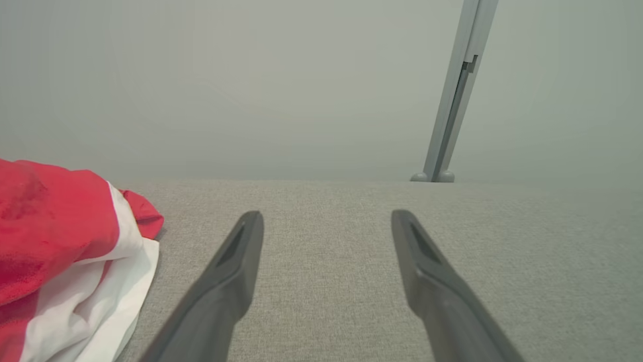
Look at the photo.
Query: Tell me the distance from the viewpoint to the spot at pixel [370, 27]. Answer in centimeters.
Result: 60.9 centimeters
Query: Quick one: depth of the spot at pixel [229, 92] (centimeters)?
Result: 64.3 centimeters
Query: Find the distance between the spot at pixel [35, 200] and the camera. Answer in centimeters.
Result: 21.3 centimeters
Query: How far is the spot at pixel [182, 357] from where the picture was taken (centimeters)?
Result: 6.1 centimeters
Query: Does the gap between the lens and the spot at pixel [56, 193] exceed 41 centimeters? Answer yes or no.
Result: No
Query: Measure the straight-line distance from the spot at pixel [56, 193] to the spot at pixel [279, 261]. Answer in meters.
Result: 0.174 meters
